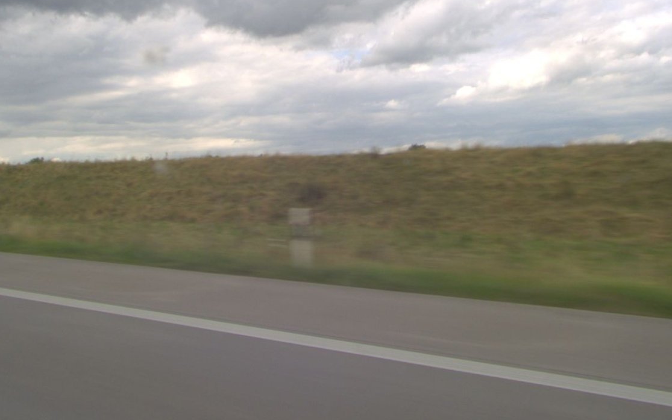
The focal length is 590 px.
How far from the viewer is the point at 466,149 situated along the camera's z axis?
32.6 metres

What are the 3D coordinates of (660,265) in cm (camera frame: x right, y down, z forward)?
(941, 151, 1795)

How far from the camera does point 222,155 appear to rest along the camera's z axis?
133 ft

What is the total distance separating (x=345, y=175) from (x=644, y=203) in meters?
15.1

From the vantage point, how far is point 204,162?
4023 centimetres

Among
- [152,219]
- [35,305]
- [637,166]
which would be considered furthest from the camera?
[152,219]

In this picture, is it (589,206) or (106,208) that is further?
(106,208)

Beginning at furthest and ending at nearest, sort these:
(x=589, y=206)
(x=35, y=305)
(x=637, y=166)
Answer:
1. (x=637, y=166)
2. (x=589, y=206)
3. (x=35, y=305)

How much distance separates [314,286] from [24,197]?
38.8m

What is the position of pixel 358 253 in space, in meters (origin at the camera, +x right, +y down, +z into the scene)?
(0.70, 1.31, 18.98)

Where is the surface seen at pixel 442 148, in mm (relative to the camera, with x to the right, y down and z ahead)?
(6145, -3475, 34852)

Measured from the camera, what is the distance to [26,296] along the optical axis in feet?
25.5

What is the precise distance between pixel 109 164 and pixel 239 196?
15660mm

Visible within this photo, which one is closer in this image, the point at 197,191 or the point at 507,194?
the point at 507,194

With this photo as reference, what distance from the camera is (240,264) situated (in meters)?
9.81

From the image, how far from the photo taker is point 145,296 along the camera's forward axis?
25.5ft

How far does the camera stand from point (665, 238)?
2282 cm

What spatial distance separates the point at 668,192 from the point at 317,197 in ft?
52.7

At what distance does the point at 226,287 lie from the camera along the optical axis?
848 cm

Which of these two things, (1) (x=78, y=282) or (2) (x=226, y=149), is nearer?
(1) (x=78, y=282)

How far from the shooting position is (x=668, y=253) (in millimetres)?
20202

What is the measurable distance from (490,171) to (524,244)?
30.4ft

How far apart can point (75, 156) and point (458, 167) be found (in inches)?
1315
